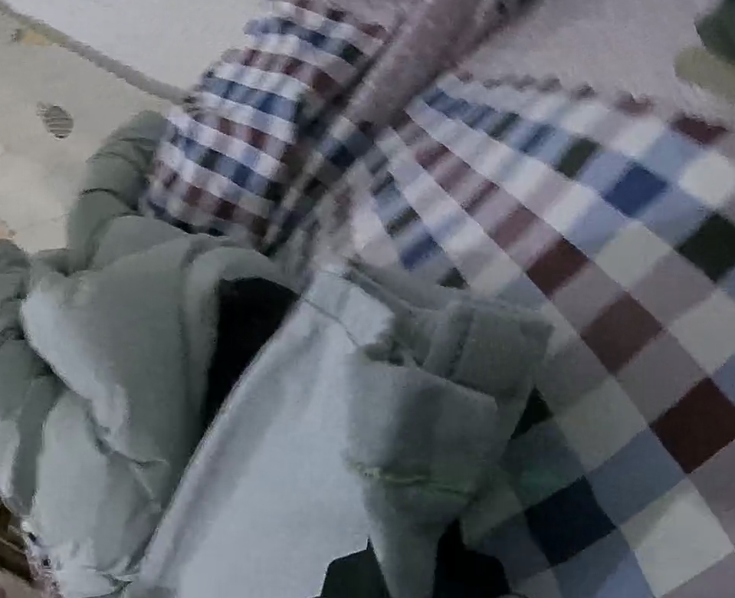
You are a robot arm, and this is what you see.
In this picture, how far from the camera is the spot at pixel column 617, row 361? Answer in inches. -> 5.5 inches
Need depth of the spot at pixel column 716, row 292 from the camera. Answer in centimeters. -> 12.4 centimeters
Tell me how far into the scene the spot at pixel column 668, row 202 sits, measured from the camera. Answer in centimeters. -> 15.8 centimeters
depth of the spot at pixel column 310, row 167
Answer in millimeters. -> 530 millimeters
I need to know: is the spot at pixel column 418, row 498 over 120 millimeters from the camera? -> no
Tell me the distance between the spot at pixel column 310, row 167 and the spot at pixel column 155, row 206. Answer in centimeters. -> 21.8 centimeters
